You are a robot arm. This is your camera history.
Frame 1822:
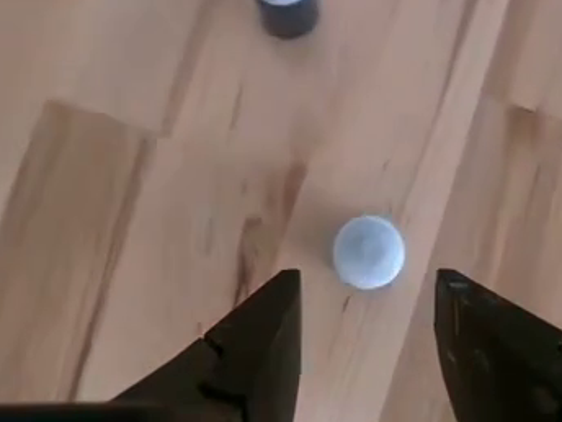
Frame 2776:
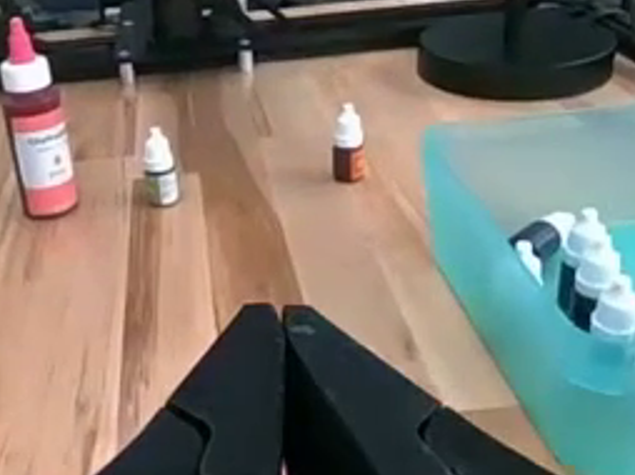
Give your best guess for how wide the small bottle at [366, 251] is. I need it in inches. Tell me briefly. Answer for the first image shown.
Around 0.7 inches across.

